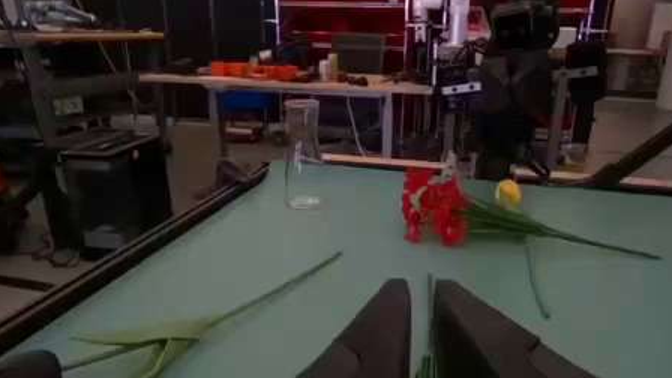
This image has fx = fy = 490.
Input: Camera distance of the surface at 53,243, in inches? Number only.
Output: 104.3
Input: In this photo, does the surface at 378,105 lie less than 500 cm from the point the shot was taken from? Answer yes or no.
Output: Yes
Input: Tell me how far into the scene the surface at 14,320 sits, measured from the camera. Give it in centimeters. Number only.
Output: 40.4
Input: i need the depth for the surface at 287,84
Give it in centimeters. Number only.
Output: 307.7
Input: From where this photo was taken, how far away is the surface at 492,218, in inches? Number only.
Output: 22.5
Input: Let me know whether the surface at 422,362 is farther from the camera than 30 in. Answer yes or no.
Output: No
